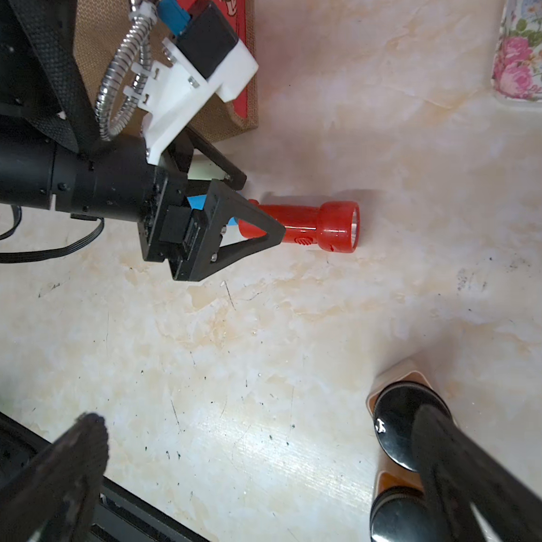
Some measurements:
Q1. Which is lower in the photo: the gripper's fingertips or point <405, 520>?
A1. Point <405, 520>.

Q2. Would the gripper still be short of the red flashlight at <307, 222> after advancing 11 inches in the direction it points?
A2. No.

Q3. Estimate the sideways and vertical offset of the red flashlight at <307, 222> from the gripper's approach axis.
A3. 1.7 inches right, 1.0 inches down.

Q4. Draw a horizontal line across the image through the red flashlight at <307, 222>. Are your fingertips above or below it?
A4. Below.

